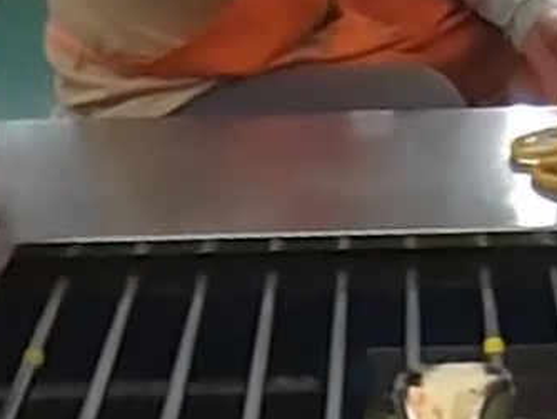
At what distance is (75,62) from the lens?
4.295 ft

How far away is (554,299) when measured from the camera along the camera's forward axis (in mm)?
918

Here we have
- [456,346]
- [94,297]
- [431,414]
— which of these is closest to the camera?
[431,414]

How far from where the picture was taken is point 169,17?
1.21 metres

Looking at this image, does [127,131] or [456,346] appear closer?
[456,346]

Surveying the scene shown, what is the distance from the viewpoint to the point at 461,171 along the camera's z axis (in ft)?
5.13

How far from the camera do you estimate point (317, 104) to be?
1.22 meters

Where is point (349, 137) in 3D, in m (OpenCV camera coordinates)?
(0.080, -0.080, 1.238)

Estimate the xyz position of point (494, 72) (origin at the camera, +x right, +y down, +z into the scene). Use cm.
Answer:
(27.4, -17.3, 139.0)

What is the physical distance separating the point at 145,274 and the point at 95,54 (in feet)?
1.27

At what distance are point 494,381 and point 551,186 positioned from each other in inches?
10.80

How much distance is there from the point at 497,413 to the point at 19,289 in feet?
1.51

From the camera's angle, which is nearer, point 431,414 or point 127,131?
point 431,414

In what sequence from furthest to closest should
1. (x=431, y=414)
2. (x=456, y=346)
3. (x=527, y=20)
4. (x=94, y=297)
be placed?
(x=527, y=20), (x=94, y=297), (x=456, y=346), (x=431, y=414)

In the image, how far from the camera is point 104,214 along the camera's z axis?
1318 millimetres

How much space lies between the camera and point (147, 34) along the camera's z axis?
123.3 centimetres

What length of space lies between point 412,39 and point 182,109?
0.31 meters

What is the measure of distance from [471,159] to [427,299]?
0.67 m

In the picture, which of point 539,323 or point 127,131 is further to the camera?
point 127,131

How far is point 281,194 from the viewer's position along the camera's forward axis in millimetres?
1202

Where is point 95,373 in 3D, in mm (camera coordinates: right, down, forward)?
(-148, 133, 895)

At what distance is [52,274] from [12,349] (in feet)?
0.32

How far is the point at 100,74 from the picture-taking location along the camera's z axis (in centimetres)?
128.4
